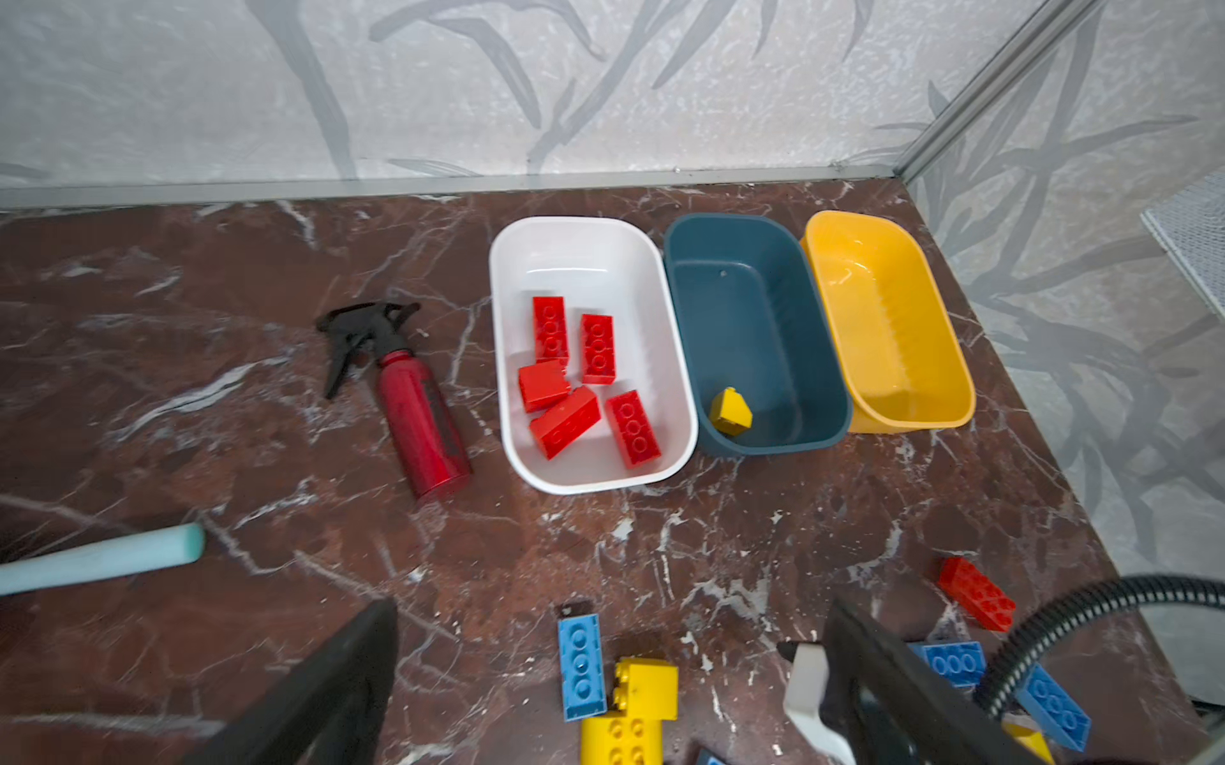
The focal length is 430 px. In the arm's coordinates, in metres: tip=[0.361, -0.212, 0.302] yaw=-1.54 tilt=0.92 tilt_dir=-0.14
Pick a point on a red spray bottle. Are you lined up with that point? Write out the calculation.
Red spray bottle: pixel (422, 413)
Spot straight below the gripper: (530, 604)
Gap right in the image ≈ -0.096 m
Gap up in the image ≈ 0.130 m
Image right, in the arm's axes = (cos(yaw), sin(yaw)) = (cos(-1.54), sin(-1.54)) = (0.031, -1.000)
Image up, in the arm's axes = (-sin(yaw), cos(yaw)) = (1.000, 0.031)
Move = gap right · image right + gap up · image up = -0.096 · (0.031, -1.000) + 0.130 · (1.000, 0.031) = (0.127, 0.100) m
New position = tip + move = (0.361, -0.212) + (0.127, 0.100) = (0.488, -0.112) m
Distance to move = √(0.127² + 0.100²) = 0.162 m
Lined up (within 0.02 m)? 0.162 ≥ 0.02, so no
